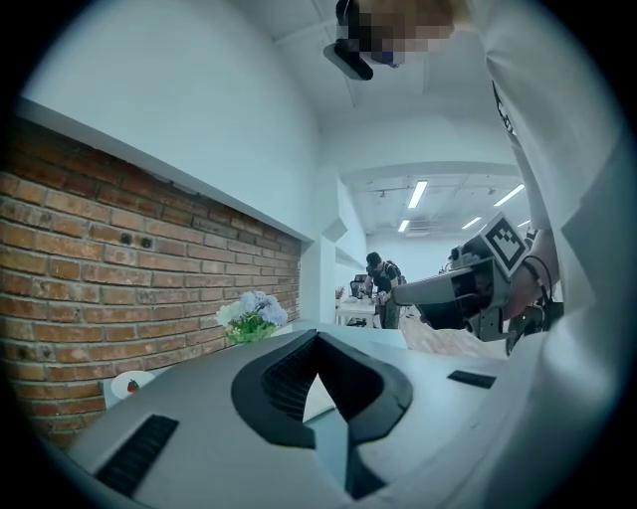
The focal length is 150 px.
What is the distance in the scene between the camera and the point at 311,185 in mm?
1212

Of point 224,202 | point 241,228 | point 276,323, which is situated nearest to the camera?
point 276,323

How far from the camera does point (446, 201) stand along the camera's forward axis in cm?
337.0

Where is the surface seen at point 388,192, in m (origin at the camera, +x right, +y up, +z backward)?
(1.646, 1.501, -3.230)

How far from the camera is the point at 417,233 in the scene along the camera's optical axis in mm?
4984

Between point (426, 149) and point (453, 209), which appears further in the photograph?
point (453, 209)

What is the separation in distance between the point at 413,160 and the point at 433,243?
194.22 inches

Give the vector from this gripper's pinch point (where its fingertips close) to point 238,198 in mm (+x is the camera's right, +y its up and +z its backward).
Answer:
(-335, 287, -439)

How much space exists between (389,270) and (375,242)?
152.51 inches

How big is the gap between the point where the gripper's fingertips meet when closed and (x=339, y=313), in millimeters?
1589

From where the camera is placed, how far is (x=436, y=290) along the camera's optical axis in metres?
0.15

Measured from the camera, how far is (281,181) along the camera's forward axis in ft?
2.70

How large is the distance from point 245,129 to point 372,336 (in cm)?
130.6

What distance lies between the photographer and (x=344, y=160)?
135.2cm

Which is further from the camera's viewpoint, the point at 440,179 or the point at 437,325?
the point at 440,179

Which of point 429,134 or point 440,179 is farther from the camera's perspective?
point 440,179

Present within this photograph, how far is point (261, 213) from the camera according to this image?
2.261 ft

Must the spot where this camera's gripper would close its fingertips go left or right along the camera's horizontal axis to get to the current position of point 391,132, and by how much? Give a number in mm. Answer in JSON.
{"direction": "right", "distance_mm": 740}

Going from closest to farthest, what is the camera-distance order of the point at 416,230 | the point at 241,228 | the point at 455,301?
the point at 455,301
the point at 241,228
the point at 416,230

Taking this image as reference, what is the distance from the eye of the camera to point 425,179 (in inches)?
93.64

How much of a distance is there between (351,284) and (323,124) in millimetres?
2976

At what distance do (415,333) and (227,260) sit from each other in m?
3.29

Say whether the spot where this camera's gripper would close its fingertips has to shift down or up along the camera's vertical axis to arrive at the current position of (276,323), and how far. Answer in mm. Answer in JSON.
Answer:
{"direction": "down", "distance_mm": 149}

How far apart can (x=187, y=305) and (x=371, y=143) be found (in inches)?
73.73

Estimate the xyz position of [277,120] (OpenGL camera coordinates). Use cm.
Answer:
(-26.5, 85.7, -74.8)

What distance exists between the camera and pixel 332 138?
56.28 inches

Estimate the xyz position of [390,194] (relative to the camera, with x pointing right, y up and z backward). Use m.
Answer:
(1.742, 1.496, -3.322)
